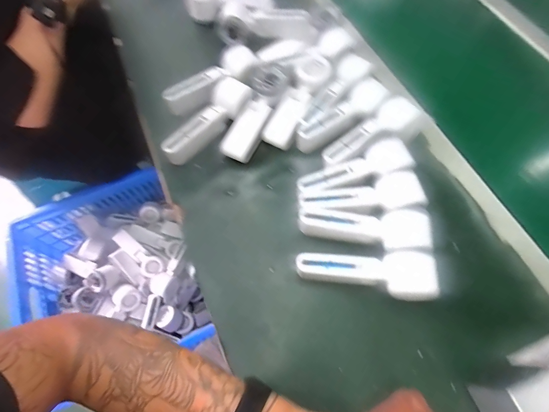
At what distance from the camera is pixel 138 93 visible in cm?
71.1

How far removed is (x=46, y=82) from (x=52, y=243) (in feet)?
1.82

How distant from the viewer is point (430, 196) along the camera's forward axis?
453 millimetres

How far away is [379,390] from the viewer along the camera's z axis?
0.36 metres

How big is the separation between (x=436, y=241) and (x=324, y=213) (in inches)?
6.45

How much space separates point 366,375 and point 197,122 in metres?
0.40

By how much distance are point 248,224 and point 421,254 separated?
0.23 meters

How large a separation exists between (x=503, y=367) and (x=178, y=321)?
679 mm

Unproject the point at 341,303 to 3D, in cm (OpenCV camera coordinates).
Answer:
(8.5, 12.5, 40.4)

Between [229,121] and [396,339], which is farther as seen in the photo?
[229,121]

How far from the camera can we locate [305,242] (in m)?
0.43

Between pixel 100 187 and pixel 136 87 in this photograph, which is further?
pixel 100 187

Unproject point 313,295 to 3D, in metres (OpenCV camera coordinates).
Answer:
(0.050, 0.115, 0.409)

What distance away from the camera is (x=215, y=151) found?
482mm

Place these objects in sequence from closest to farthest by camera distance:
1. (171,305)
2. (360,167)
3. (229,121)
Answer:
(360,167) < (229,121) < (171,305)

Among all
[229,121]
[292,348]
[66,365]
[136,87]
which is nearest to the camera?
[66,365]

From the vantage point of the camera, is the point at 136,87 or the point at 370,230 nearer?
the point at 370,230

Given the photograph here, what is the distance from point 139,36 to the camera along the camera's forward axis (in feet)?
2.24

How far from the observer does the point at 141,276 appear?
82.9cm

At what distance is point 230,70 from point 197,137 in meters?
0.14

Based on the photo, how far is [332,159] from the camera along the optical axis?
443 millimetres

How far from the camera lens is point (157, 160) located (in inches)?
19.61

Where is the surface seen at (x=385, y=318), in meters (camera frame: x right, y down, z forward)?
(0.138, 0.139, 0.393)
